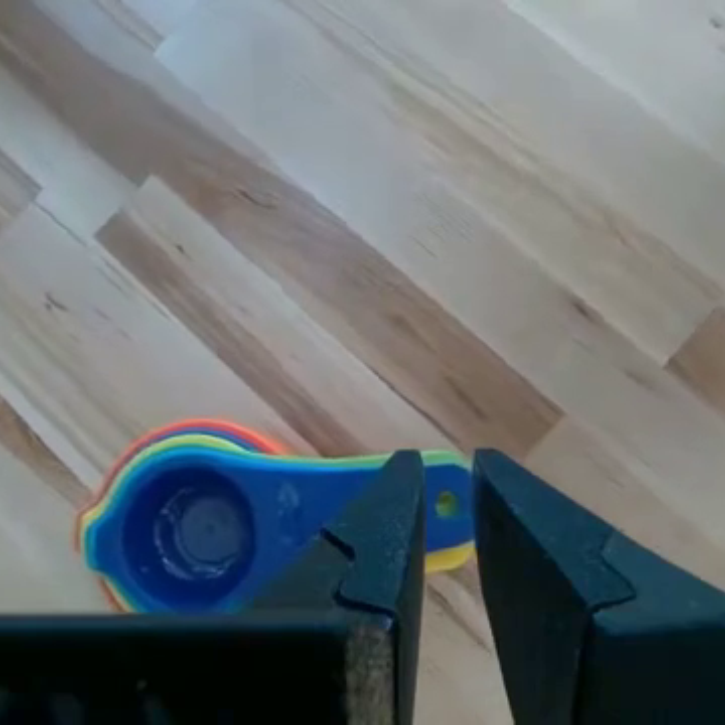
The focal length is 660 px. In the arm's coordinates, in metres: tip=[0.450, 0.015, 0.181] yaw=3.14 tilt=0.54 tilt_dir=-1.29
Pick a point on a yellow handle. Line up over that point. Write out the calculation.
Yellow handle: at (450, 556)
Spot straight below the gripper: (483, 474)
Error right in the picture ~ -0.011 m
Error up in the picture ~ -0.029 m
Picture right, in the arm's axes = (cos(yaw), sin(yaw)) = (cos(3.14), sin(3.14)) = (-1.000, 0.002)
Picture up, in the arm's axes = (-sin(yaw), cos(yaw)) = (-0.002, -1.000)
Move = error right * picture right + error up * picture up = -0.011 * (-1.000, 0.002) + (-0.029) * (-0.002, -1.000) = (0.011, 0.029) m
Target = tip + move = (0.450, 0.015) + (0.011, 0.029) = (0.461, 0.044) m
Length of the move = sqrt(0.011**2 + 0.029**2) = 0.031 m
Lined up before moving (within 0.02 m)? 0.031 >= 0.02, so no
